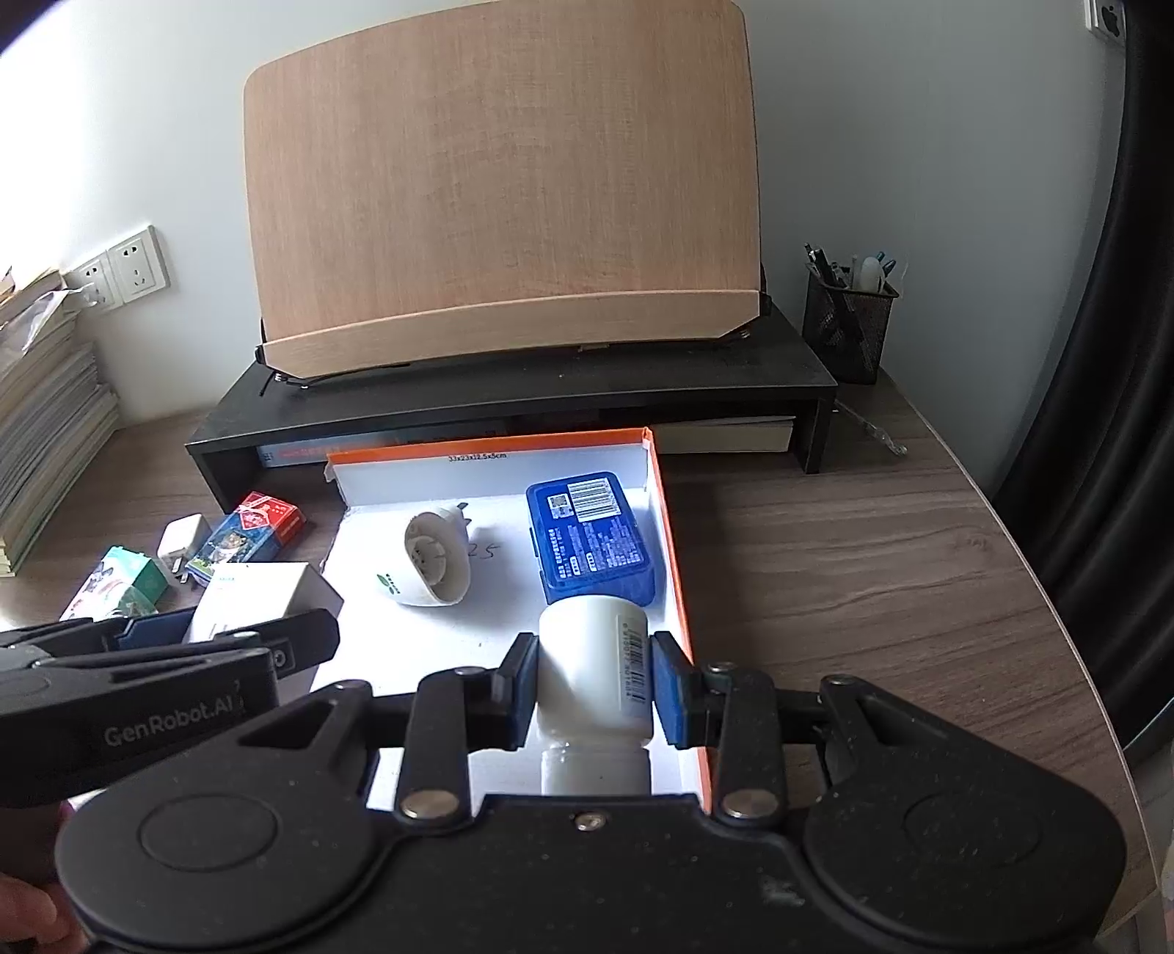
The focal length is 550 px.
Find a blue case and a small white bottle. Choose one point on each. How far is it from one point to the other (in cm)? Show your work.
Blue case: pixel (588, 548), depth ~ 29.8 cm
Small white bottle: pixel (593, 641), depth ~ 12.8 cm
Offset in the image plane ~ 1.1 cm
Depth offset = 29.8 - 12.8 = 17.0 cm
Total distance = sqrt(offset in the image plane**2 + depth offset**2) = sqrt(1.1**2 + 17.0**2) = 17.0 cm
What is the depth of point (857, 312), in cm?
43.3
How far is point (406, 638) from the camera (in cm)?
29.9
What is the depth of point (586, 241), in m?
0.350
